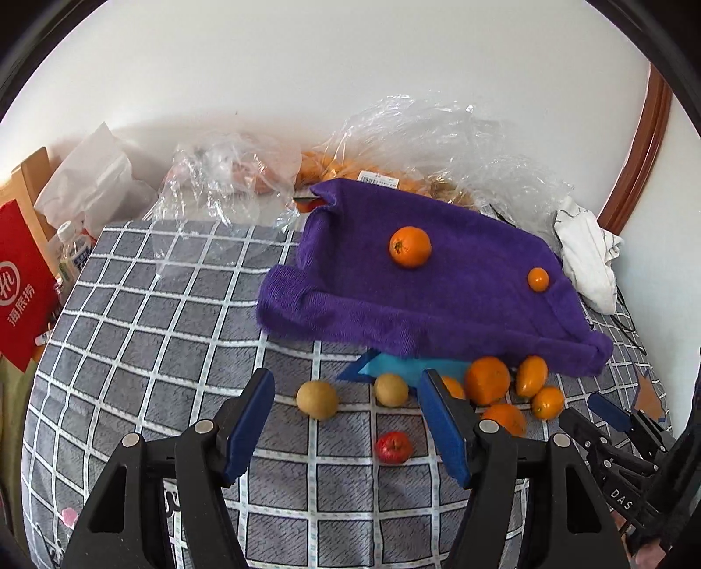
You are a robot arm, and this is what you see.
what depth is the surface at (x=236, y=112) at
1. 0.200 m
2. 0.340 m
-> 2. 0.340 m
Now find how far the surface at (x=157, y=246) is from the surface at (x=259, y=110).
1. 0.467 m
2. 0.286 m
-> 2. 0.286 m
Estimate depth: the surface at (x=415, y=198).
1. 0.960 m
2. 1.661 m
3. 0.555 m
4. 0.321 m
-> 4. 0.321 m
Tell me how far it is between the surface at (x=218, y=322) and the surface at (x=236, y=112).
1. 0.372 m
2. 1.228 m
3. 0.676 m
4. 2.229 m
-> 1. 0.372 m
Find the real distance, not the image one, between the surface at (x=485, y=451) and the surface at (x=415, y=198).
1. 0.585 m
2. 1.986 m
3. 0.317 m
4. 1.077 m
-> 3. 0.317 m
